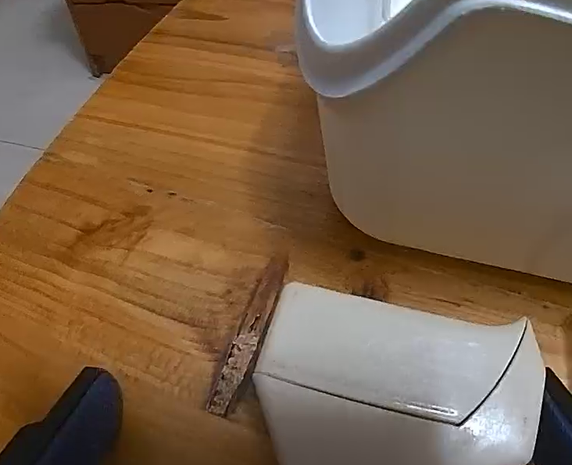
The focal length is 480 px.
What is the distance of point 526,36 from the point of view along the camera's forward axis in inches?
2.38

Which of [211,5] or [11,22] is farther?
[11,22]

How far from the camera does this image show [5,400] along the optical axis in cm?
11.0

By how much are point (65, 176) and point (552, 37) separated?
149 millimetres

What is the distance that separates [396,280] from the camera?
0.12 metres

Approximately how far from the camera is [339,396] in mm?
86

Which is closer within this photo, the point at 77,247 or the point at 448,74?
the point at 448,74

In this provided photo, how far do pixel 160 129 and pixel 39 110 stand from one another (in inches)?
48.86

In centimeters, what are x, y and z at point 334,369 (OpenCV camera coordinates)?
(0.9, 2.6, 8.8)

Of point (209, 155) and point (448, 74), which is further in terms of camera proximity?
point (209, 155)

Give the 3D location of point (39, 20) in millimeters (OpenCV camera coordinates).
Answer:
(-921, -780, 1486)

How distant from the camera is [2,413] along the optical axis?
10.8 cm

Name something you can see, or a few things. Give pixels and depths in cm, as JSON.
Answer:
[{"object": "white box", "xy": [398, 407], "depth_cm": 8.4}, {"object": "wooden table", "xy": [155, 216], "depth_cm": 14.1}]

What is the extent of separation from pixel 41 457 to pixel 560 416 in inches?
3.96

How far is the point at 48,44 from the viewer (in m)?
1.38

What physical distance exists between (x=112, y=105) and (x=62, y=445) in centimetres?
13.1

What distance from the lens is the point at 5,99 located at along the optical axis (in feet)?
4.05

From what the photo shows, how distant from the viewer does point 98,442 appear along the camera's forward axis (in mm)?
95
